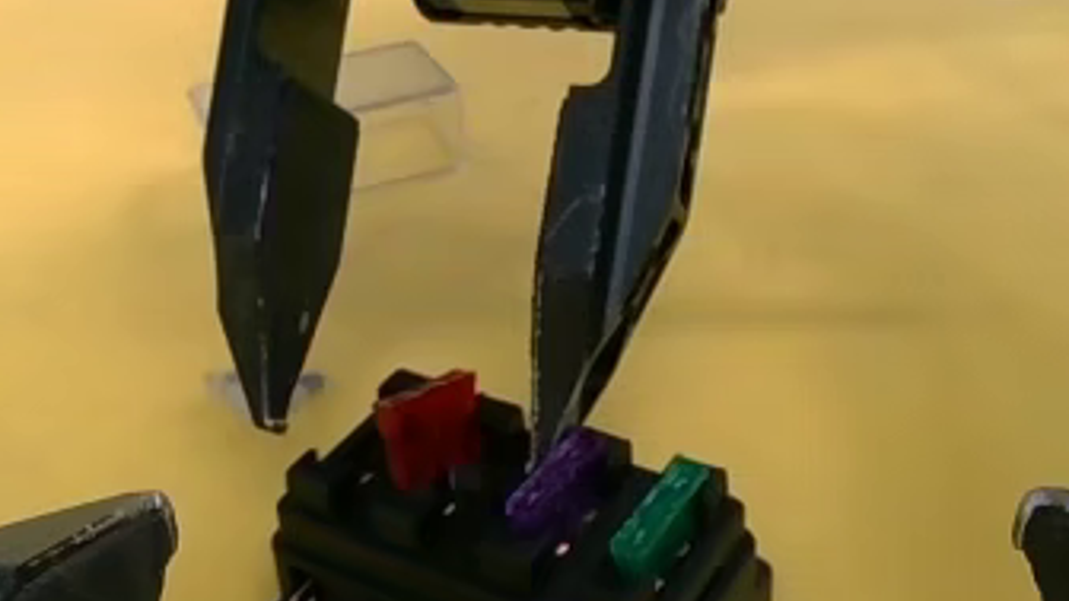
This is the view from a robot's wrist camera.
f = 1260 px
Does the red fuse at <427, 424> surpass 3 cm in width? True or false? False.
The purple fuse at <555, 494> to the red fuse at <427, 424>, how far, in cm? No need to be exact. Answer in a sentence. The actual distance between the purple fuse at <555, 494> and the red fuse at <427, 424> is close to 2 cm.
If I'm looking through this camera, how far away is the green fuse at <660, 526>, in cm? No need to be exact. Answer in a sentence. The distance from the camera to the green fuse at <660, 526> is 16 cm.
